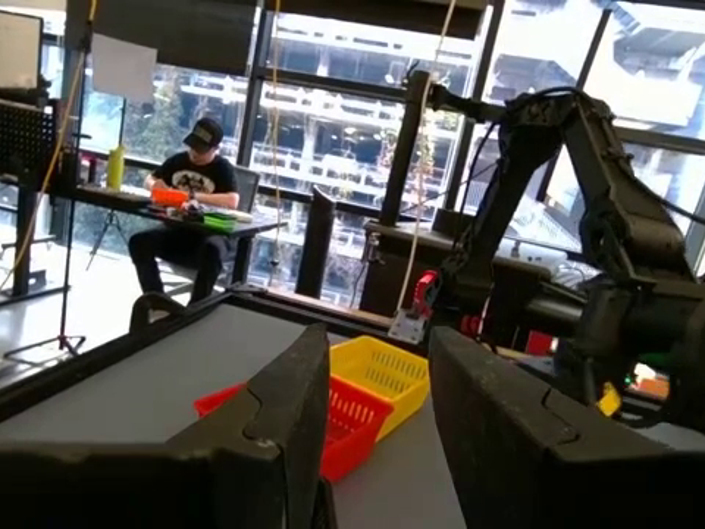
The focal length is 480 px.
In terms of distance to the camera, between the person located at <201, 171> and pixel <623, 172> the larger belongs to the person located at <201, 171>.
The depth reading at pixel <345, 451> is 0.39 metres.
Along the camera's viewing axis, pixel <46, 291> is 2.73 metres out.
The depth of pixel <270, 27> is 2.92 metres.
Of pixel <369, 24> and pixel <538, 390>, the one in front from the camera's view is pixel <538, 390>.
